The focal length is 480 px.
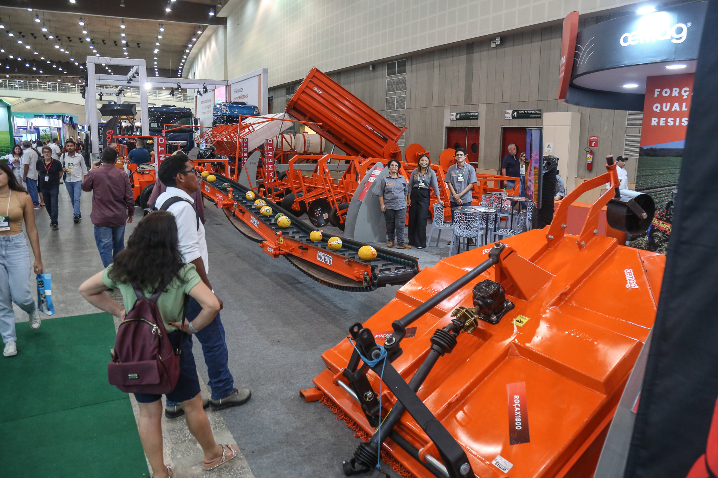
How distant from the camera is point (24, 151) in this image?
34.2 ft

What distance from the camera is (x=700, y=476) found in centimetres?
87

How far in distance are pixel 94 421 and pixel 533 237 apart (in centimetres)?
315

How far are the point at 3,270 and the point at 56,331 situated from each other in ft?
3.18

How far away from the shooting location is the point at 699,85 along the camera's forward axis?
0.86m

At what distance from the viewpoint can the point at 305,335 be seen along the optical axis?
453cm

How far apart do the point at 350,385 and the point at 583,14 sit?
32.0 feet

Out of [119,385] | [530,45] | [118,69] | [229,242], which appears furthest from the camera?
[118,69]

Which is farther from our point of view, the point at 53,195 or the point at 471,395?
the point at 53,195

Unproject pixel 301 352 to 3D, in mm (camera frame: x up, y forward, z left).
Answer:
(-979, 4133, 490)

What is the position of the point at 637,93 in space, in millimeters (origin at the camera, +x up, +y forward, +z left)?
(1579, 5211, -3014)

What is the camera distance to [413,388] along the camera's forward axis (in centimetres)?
227

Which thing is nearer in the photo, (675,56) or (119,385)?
(119,385)

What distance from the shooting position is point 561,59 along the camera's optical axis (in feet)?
13.3

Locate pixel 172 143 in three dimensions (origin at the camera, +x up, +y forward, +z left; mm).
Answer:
(3034, 15312, 5931)

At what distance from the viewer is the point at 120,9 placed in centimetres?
2703

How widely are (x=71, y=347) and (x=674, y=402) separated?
4.62 metres

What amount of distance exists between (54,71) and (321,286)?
56966 millimetres

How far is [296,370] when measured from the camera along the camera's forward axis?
3.81 meters

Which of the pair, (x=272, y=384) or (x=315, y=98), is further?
(x=315, y=98)

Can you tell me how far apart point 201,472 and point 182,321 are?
35.7 inches

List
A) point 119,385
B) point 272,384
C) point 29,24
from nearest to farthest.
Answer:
point 119,385 → point 272,384 → point 29,24

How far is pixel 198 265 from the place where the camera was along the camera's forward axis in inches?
116
